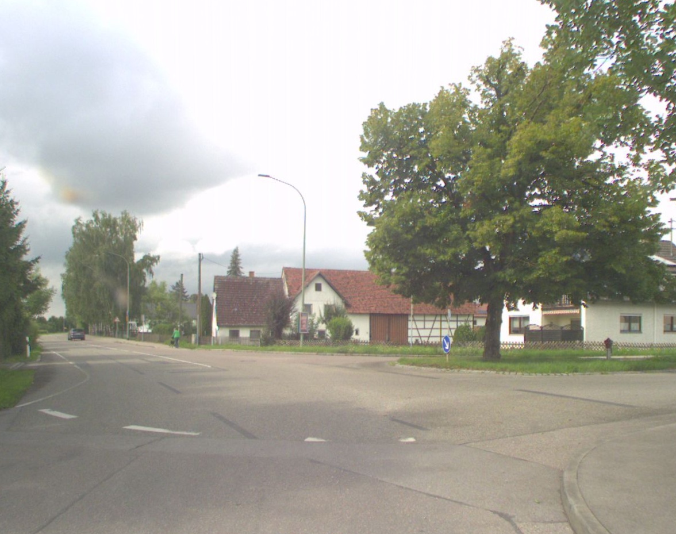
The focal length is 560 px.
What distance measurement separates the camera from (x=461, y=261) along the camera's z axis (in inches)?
816

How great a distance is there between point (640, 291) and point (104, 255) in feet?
234

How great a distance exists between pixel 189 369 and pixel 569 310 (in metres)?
29.6

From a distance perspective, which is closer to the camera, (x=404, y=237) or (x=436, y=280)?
(x=404, y=237)

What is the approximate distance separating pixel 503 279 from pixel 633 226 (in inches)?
161

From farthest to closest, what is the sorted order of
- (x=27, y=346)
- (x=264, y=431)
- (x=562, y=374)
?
1. (x=27, y=346)
2. (x=562, y=374)
3. (x=264, y=431)

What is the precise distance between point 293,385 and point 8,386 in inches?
295

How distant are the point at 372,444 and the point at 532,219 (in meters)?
13.4

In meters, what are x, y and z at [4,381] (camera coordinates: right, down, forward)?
(-10.17, 3.44, 16.27)

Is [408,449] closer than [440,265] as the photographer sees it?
Yes

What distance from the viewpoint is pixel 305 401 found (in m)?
10.8

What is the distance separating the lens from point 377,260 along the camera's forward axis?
19807 mm

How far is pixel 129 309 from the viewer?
253ft

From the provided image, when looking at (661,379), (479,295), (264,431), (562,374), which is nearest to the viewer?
(264,431)

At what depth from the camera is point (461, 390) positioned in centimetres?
1252

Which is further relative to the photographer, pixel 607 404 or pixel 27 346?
pixel 27 346

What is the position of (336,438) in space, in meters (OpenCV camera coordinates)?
(-0.03, 2.29, 7.35)

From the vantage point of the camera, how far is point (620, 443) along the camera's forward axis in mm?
6257

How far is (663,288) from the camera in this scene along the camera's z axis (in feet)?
67.5

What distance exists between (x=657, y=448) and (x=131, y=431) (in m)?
6.83

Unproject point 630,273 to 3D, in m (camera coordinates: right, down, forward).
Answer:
(10.34, 0.30, 20.40)

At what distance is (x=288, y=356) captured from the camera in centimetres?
2799

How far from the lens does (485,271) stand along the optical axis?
22.2 meters
